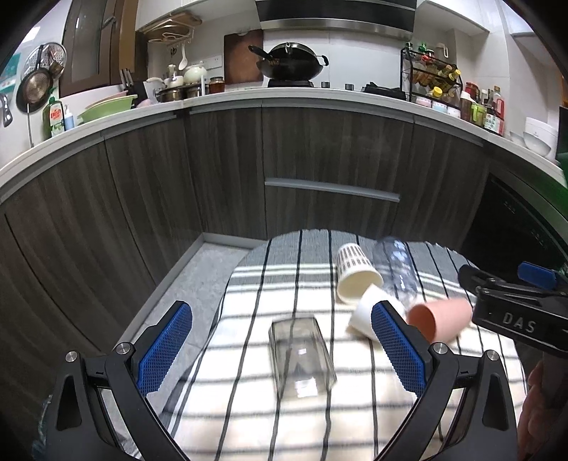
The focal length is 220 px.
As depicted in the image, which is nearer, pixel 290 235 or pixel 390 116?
pixel 290 235

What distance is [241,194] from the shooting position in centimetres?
97.6

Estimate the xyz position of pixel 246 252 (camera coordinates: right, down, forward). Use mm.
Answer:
(-187, 63, 1172)

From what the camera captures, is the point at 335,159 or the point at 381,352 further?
the point at 335,159

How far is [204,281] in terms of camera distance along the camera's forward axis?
1.00 meters

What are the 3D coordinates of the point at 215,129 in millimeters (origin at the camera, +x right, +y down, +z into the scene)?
(-281, -474, 813)

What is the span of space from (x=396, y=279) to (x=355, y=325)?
9.7cm

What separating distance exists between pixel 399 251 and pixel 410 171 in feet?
1.92

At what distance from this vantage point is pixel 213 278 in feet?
3.33

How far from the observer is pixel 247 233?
1.10 meters

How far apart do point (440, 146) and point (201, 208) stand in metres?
1.15

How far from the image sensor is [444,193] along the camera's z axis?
0.72 meters

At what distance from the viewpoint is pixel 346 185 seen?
2.751 ft

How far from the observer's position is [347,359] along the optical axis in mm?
251

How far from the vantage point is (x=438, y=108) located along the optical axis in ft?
2.35

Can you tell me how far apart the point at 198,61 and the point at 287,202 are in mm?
1206

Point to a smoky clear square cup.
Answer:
(301, 358)

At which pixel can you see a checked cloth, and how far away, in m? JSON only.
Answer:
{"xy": [249, 418], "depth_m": 0.186}

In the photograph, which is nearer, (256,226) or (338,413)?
(338,413)
